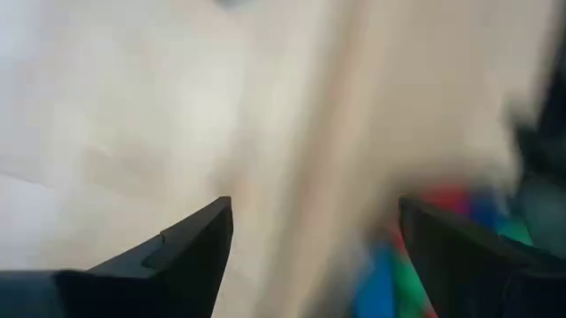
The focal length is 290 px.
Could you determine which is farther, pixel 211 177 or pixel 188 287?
pixel 211 177

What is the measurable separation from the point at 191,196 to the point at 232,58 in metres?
0.118

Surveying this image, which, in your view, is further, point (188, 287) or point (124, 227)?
point (124, 227)

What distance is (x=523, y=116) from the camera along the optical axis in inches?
9.64

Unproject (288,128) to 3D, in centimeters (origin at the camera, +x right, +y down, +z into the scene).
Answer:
(0.4, -2.5, 24.0)

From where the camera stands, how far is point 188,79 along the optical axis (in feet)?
0.770

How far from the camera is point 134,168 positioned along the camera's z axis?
0.780 ft

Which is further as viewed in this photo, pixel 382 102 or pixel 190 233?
pixel 382 102

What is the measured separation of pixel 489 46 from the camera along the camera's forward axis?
24.1 centimetres

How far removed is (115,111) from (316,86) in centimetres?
16.4

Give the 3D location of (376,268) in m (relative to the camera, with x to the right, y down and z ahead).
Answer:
(0.077, 0.090, 0.235)

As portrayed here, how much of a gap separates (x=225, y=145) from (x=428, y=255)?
0.183m

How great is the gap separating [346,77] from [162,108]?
153mm

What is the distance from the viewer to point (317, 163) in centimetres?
24.2

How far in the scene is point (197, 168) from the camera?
0.785 ft

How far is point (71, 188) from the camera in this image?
9.33 inches

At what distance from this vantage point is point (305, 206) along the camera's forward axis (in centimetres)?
24.4

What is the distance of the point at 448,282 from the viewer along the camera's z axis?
7.7 cm

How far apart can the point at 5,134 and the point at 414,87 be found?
13.19 inches

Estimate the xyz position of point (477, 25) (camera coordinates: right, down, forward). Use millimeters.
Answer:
(163, -112, 240)

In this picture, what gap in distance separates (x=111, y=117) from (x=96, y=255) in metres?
0.117
